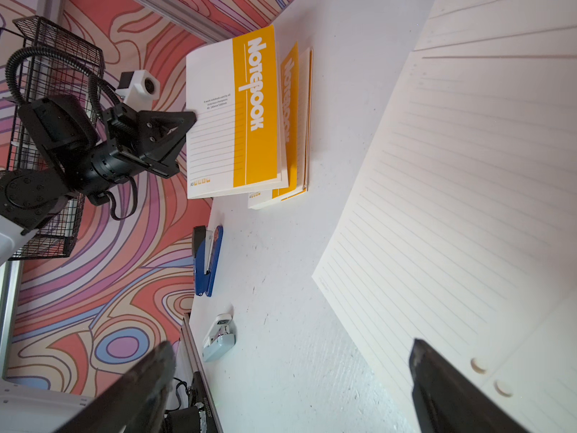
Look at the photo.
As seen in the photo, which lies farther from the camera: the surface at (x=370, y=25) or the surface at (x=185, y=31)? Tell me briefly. Farther: the surface at (x=185, y=31)
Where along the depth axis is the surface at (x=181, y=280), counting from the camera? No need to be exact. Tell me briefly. Estimated at 71 centimeters.
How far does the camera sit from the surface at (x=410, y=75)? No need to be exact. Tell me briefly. Roughly 21 centimeters from the viewpoint.
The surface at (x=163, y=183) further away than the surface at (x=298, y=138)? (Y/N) Y
